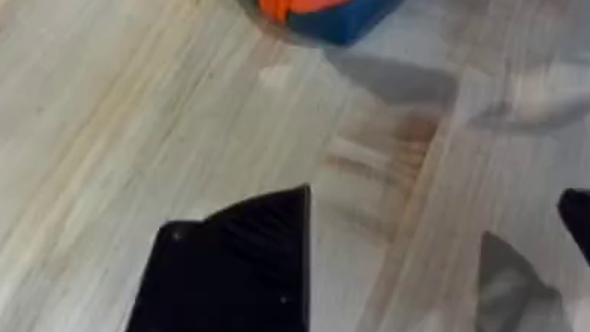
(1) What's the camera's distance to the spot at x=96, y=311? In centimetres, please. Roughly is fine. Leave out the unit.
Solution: 24
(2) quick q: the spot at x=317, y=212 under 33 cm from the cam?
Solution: yep
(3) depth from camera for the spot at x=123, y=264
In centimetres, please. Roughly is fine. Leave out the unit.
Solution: 24
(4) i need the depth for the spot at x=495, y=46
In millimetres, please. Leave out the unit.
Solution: 311
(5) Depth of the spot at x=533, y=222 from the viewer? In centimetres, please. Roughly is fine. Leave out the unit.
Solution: 27
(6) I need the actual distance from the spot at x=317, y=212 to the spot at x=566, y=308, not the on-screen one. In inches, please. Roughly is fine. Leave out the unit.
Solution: 5
